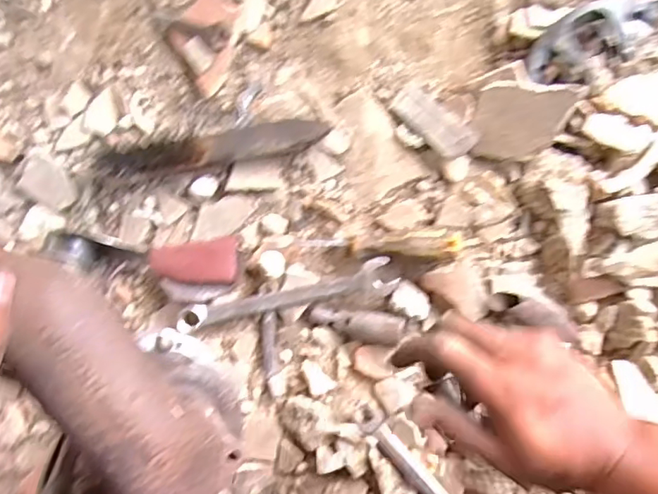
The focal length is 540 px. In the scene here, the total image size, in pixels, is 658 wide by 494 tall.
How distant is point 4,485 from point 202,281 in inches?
12.04

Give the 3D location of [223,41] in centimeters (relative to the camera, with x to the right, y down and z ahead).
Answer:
(-10.4, -20.1, 52.7)

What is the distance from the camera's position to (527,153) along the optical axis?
0.496m

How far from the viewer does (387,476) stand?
1.652 feet

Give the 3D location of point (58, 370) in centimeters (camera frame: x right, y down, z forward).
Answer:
(-13.5, 6.2, 26.2)

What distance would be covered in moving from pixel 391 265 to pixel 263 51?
0.815 feet

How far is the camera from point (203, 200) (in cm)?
53.5

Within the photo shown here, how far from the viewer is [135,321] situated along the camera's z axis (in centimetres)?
53.8

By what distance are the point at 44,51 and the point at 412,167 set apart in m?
0.402

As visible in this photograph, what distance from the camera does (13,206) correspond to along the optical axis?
21.32 inches

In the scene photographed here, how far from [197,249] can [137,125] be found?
148 mm

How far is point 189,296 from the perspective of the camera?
1.713 feet

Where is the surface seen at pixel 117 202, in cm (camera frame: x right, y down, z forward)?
(-21.8, -4.5, 54.3)

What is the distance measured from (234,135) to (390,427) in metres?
0.313

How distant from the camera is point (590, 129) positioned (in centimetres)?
49.2

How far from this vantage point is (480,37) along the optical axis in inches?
20.64

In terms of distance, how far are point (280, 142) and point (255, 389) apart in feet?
0.790

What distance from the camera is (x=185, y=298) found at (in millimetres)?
520
